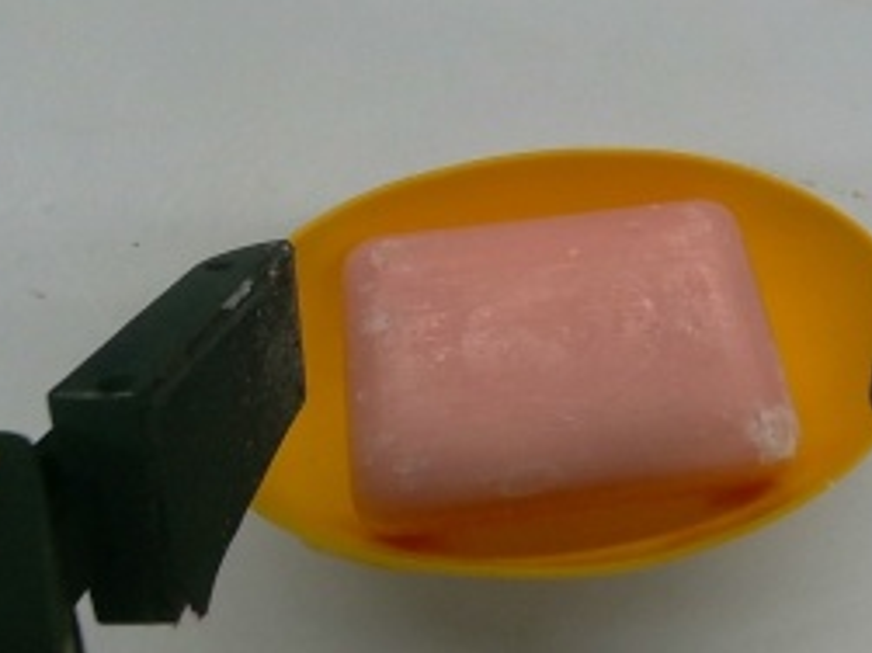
Prompt: how far away is the pink soap bar at <568, 373> from the camera in this shot
Give it in centimetres. Round it.
Response: About 13 centimeters.

Prompt: Could you tell me the width of the pink soap bar at <568, 373> (centimetres)? Round it.
Response: About 5 centimeters.

Prompt: What is the true 3D distance from the yellow dish at <818, 258> to the pink soap bar at <568, 373> (centimetres)? Round it.
Response: About 6 centimeters.

Prompt: Work out how long the pink soap bar at <568, 373> is. Give it in centimetres. Round it.
Response: About 7 centimeters.

